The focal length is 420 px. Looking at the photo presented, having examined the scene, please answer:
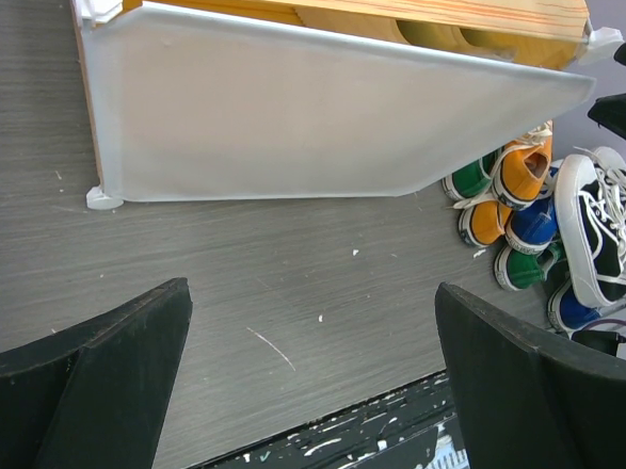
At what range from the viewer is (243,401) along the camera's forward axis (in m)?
0.474

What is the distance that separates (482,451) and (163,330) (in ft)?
0.305

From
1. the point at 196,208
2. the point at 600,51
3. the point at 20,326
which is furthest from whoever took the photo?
the point at 196,208

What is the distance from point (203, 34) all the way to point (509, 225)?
0.588 m

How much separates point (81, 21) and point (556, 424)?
226 mm

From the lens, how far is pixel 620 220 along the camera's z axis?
651mm

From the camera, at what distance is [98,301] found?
0.438m

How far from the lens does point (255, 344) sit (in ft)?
1.625

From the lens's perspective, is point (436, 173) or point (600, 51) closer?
point (600, 51)

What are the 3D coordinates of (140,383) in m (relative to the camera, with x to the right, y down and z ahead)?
(-0.044, 0.037, 0.105)

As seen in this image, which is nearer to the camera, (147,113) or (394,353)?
(147,113)

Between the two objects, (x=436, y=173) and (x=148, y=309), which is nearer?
(x=148, y=309)

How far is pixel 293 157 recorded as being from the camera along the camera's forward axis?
41.4 cm

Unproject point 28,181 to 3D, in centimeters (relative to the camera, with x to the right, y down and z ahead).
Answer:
(-29.9, -5.5, 43.8)

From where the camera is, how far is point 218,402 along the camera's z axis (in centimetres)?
46.2

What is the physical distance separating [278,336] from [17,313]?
10.70 inches

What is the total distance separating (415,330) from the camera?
0.592m

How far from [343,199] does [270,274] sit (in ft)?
0.507

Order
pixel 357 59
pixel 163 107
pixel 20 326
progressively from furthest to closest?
pixel 20 326 → pixel 163 107 → pixel 357 59

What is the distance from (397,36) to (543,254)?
462mm

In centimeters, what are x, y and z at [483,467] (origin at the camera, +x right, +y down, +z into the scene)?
(4.4, 6.0, 10.6)

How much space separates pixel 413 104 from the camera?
1.119 feet

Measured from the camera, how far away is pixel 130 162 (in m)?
0.366
